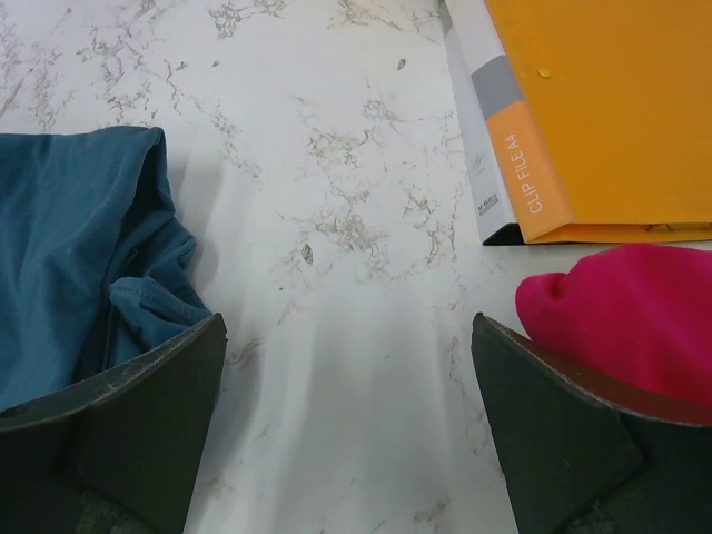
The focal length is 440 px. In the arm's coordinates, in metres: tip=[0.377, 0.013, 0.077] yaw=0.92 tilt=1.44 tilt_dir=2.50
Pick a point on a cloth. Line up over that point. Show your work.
Cloth: at (97, 250)
Going straight down, the gripper lands at: (355, 386)
Gap right in the picture ≈ -0.110 m
Gap up in the picture ≈ 0.046 m
Picture right, in the arm's axes = (cos(yaw), sin(yaw)) = (cos(0.92), sin(0.92)) = (0.606, 0.796)
Picture up, in the arm's axes = (-sin(yaw), cos(yaw)) = (-0.796, 0.606)
Move = gap right × picture right + gap up × picture up = -0.110 × (0.606, 0.796) + 0.046 × (-0.796, 0.606) = (-0.103, -0.060) m
New position = tip + move = (0.377, 0.013) + (-0.103, -0.060) = (0.274, -0.047) m
Distance to move = √((-0.103)² + (-0.060)²) = 0.119 m
Lined up already (within 0.02 m)? 0.119 ≥ 0.02, so no
